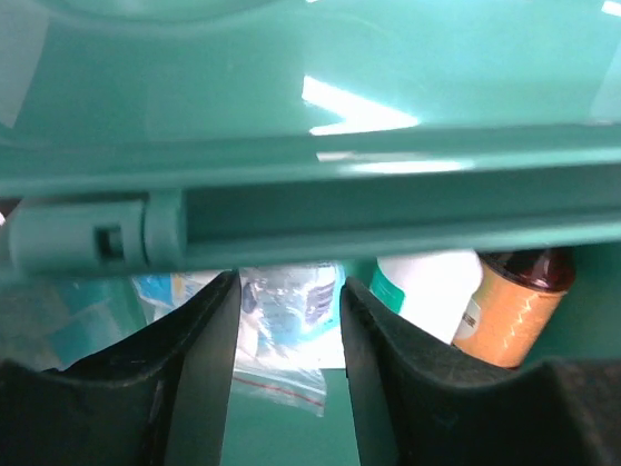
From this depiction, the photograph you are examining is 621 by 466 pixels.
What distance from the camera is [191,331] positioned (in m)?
0.091

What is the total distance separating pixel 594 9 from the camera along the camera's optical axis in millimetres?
70

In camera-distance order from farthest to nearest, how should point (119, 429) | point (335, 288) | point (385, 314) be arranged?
point (335, 288) → point (385, 314) → point (119, 429)

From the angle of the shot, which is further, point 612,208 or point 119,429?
point 612,208

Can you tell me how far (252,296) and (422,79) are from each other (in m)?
0.138

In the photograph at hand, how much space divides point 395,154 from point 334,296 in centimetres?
14.2

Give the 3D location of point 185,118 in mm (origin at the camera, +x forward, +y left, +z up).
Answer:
(66, 19, 18)

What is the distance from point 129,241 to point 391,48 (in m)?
0.049

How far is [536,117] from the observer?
7.1 centimetres

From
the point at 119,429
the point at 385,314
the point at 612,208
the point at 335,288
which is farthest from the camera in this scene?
the point at 335,288

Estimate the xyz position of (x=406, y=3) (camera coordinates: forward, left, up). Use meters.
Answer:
(0.067, -0.015, 0.036)

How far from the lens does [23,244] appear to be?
59 mm

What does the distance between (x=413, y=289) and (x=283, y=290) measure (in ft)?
0.180

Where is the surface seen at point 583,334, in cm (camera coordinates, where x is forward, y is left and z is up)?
(20.2, -12.4, -4.6)

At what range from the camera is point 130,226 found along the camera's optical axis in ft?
0.194

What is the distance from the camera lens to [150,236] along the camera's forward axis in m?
0.060

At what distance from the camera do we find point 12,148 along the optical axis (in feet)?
0.208

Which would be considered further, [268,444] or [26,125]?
[268,444]

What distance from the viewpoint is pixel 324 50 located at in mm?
67

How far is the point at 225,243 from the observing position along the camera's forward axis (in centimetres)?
6.6

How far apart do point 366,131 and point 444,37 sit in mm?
19

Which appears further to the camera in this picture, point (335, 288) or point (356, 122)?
point (335, 288)
